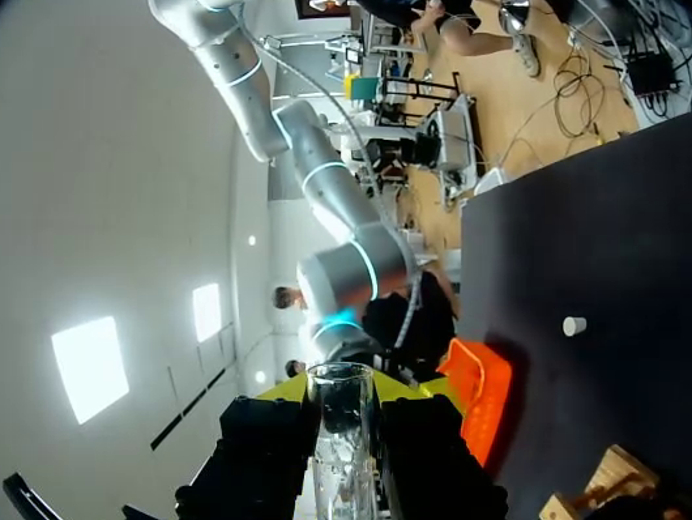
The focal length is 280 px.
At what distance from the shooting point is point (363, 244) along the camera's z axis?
425 millimetres

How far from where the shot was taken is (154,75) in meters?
1.596

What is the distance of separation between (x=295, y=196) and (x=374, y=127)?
10.809 ft

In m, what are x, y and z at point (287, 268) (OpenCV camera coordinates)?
(-1.108, 0.161, 5.230)

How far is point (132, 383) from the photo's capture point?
1.482 m

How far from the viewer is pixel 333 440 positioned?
0.089 m

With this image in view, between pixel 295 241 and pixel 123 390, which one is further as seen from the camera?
pixel 295 241

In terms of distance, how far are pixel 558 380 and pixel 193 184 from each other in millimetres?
3193

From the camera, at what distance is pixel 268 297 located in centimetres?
513.7

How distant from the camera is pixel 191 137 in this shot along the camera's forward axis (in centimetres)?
244.3

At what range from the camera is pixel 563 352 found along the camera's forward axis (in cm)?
25.8

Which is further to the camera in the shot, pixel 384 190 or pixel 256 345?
pixel 384 190

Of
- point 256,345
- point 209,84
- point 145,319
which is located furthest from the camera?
point 256,345

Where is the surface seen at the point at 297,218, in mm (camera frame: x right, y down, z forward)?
(-933, -791, 5224)

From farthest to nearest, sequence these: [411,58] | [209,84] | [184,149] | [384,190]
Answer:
1. [384,190]
2. [411,58]
3. [209,84]
4. [184,149]

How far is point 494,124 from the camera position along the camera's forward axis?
1.552 m

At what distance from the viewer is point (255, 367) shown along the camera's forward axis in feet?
13.653

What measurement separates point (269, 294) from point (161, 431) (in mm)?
3614

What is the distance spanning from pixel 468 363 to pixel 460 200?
212.7 cm

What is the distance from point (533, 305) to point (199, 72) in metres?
3.553

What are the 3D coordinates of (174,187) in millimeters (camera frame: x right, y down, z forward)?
(-1647, -716, 2244)

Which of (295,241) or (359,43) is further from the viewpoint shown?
(295,241)

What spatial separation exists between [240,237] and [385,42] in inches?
167.95
